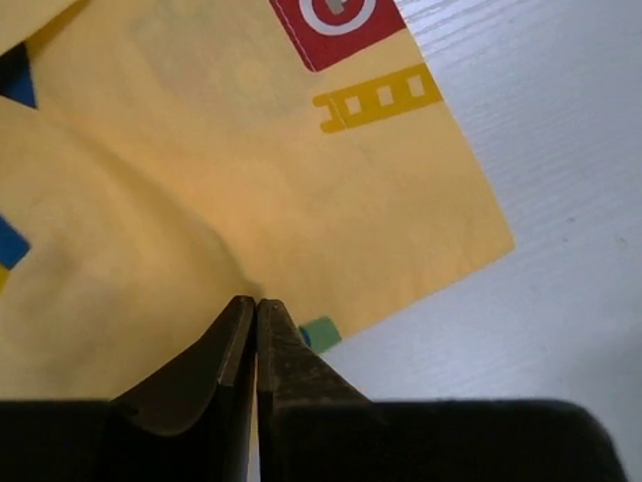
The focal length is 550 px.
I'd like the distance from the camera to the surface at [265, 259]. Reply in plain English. From the lens, the surface at [265, 259] is about 17.6 cm away.
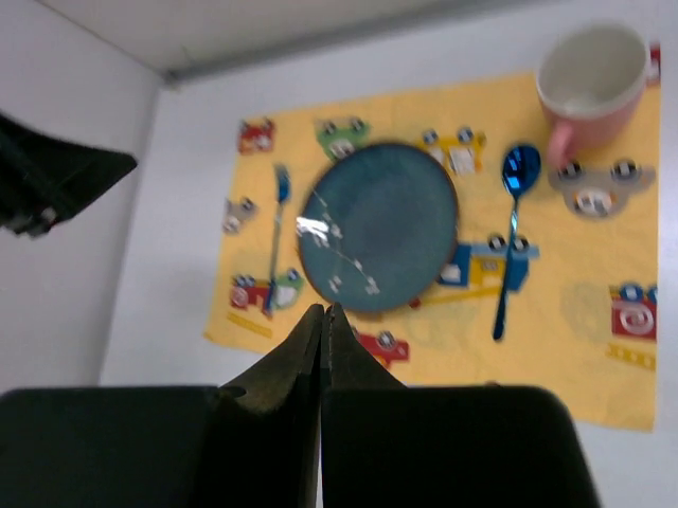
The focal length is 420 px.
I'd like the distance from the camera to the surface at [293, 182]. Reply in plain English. From the lens, the surface at [293, 182] is about 61.0 cm away.
